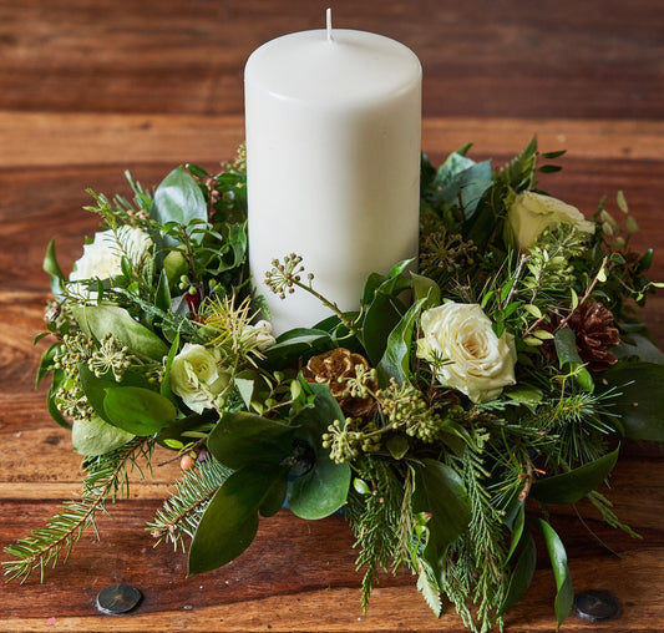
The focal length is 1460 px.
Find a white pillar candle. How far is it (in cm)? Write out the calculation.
Pixel: (332, 162)
Edge pixels: (317, 322), (341, 30)
Apparent span = √((341 - 317)² + (322 - 30)²) = 293 px
Actual span ≈ 12.7 cm
Depth = focal length × actual span / apparent span = 1460 × 12.7 / 293 = 63.3 cm
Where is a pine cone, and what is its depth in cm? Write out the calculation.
Pixel: (338, 371)
Edge pixels: (320, 354), (366, 413)
Apparent span = √((366 - 320)² + (413 - 354)²) = 75 px
Actual span ≈ 3.2 cm
Depth = focal length × actual span / apparent span = 1460 × 3.2 / 75 = 62.3 cm
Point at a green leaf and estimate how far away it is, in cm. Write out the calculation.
Pixel: (324, 470)
Edge pixels: (318, 517), (320, 385)
Apparent span = √((320 - 318)² + (517 - 385)²) = 132 px
Actual span ≈ 5.6 cm
Depth = focal length × actual span / apparent span = 1460 × 5.6 / 132 = 61.9 cm
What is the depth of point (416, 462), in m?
0.618
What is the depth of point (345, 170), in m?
0.630
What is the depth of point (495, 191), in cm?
73.4
